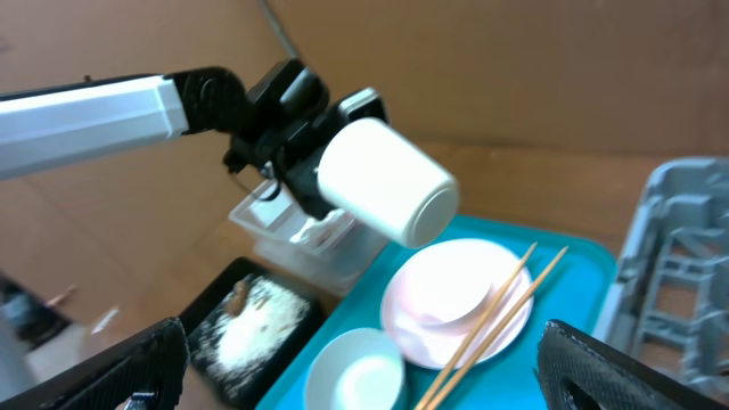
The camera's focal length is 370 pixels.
Projected onto the approach axis, the distance from the fingertips to the small white cup located at (x=381, y=180) comes to 154 mm.
To center on the grey dish rack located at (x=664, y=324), the arm must translate right.
With respect to the fingers, the small white cup located at (x=381, y=180) is located on the right.
The in-plane displacement between the gripper axis and the teal tray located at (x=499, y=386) amounts to 138 mm right and 250 mm down.
